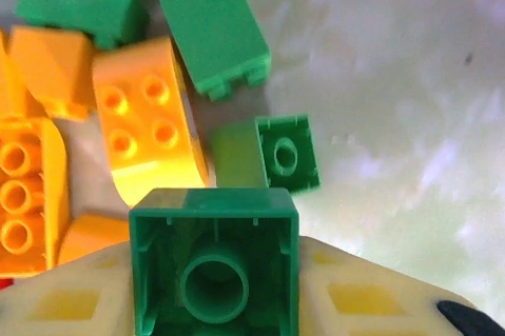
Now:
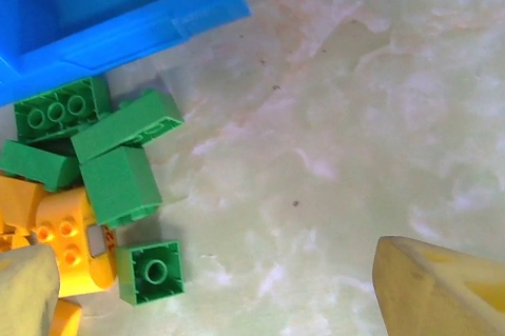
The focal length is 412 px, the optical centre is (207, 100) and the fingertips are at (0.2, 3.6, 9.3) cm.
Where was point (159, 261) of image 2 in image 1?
[289, 140]
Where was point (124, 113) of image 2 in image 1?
out of view
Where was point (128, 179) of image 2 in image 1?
[240, 19]
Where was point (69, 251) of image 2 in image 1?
[160, 125]
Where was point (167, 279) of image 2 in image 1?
[298, 168]
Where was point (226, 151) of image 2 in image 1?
out of view
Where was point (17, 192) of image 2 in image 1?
[52, 48]
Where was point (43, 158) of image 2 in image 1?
out of view
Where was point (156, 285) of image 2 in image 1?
[286, 177]
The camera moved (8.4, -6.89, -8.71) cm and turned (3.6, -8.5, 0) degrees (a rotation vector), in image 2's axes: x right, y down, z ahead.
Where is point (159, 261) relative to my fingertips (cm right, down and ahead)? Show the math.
Same point in image 1: (289, 140)
Lens distortion: small
Without the rotation = (289, 140) rotated by (-3.6, 8.5, 0) degrees = (356, 169)
Parallax in x = 356 − 159 = 197 px
Pixels from centre = 356 − 207 = 149 px
Depth = (focal length × move right − pixels from centre × move ahead) / parallax = (412 × 8.4 − 149 × (-8.71)) / 197 = (3460.8 − (-1297.79)) / 197 = 4758.59 / 197 = 24.2 cm
Right of the camera = (x − centre x) × depth / focal length = (159 − 207) × 24.2 / 412 = -2.8 cm
Down from the camera = (y − centre y) × depth / focal length = (261 − 100) × 24.2 / 412 = 9.5 cm
From the fingertips = (right, down, depth) − fingertips = (-2.8, 9.5, 24.2) − (0.2, 3.6, 9.3) = (-3.0, 5.9, 14.9) cm
If I closed now, would that point be between the fingertips? no
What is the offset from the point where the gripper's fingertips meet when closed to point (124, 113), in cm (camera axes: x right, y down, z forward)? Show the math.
Same point in image 1: out of view, so can't triangulate
Depth ≈ 25.0 cm
Right of the camera = (x − centre x) × depth / focal length = (124 − 207) × 25.0 / 412 = -5.0 cm
Down from the camera = (y − centre y) × depth / focal length = (113 − 100) × 25.0 / 412 = 0.8 cm
From the fingertips = (right, down, depth) − fingertips = (-5.0, 0.8, 25.0) − (0.2, 3.6, 9.3) = (-5.2, -2.8, 15.7) cm
If I closed now, would that point be between the fingertips? no
